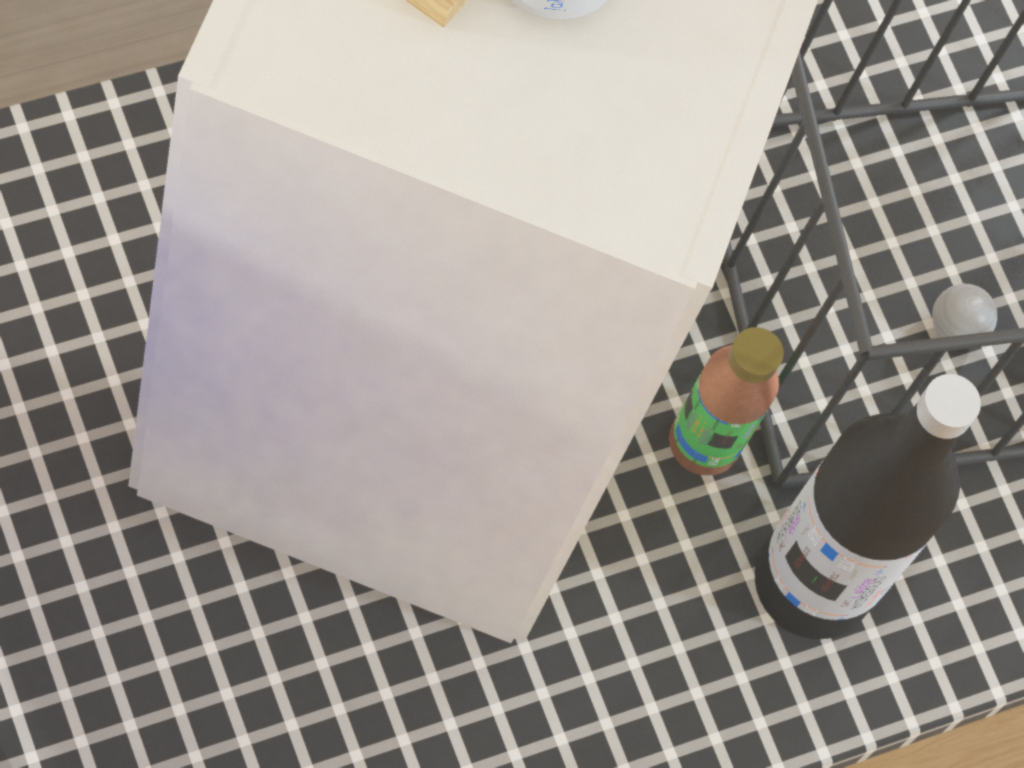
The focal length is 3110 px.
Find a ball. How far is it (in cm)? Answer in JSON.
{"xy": [964, 311], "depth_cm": 196.1}
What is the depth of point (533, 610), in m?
1.82
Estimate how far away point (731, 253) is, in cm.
198.6
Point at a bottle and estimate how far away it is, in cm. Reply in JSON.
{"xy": [727, 403], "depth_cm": 183.6}
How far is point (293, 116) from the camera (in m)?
1.39
